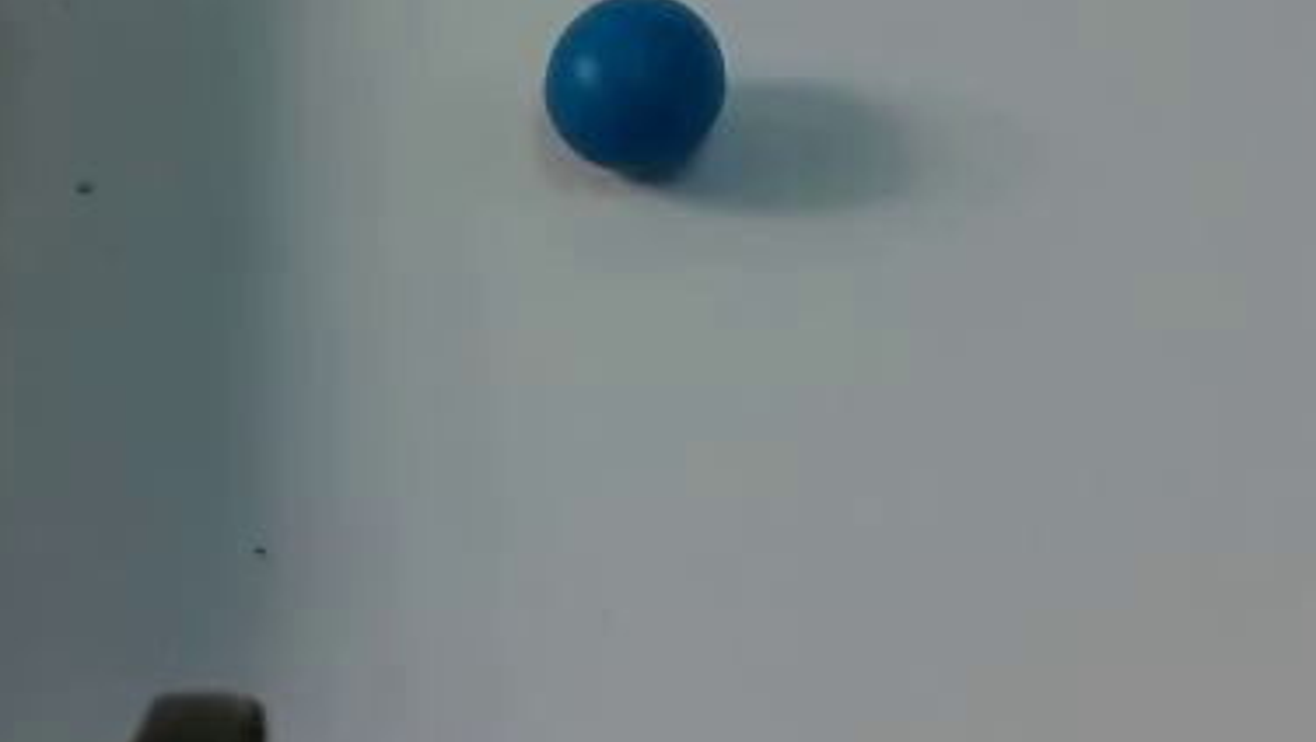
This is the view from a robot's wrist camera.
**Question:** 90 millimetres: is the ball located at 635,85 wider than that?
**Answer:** No.

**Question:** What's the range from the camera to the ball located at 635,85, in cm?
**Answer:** Looks like 48.5 centimetres.

